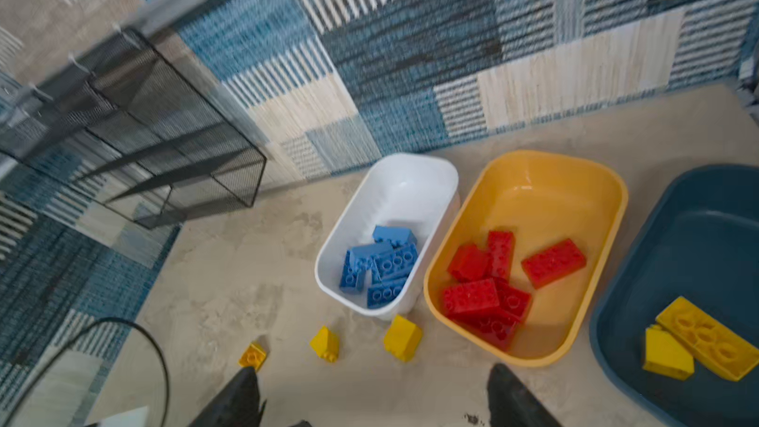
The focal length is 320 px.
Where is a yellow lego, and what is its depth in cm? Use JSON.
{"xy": [726, 354], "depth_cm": 28.0}
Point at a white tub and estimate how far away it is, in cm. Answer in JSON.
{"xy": [406, 195], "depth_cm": 56.3}
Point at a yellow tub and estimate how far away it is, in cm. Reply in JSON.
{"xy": [550, 197], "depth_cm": 44.4}
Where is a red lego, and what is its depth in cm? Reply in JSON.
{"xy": [556, 261], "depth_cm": 37.8}
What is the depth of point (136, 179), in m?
0.798
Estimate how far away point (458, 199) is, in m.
0.463
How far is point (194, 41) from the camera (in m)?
0.521
